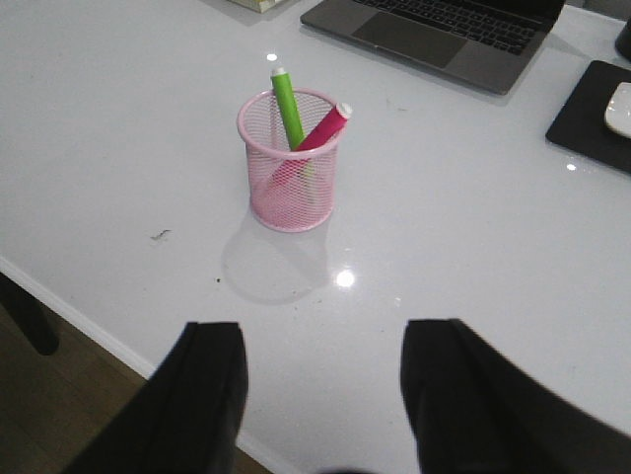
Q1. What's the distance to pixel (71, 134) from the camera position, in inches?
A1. approx. 20.7 in

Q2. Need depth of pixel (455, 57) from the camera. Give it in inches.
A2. approx. 24.8 in

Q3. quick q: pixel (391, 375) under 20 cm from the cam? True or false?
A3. false

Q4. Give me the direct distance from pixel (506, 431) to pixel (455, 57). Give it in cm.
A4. approx. 62.3 cm

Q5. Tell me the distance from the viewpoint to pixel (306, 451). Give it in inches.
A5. approx. 13.0 in

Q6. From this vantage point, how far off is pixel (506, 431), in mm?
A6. approx. 78 mm

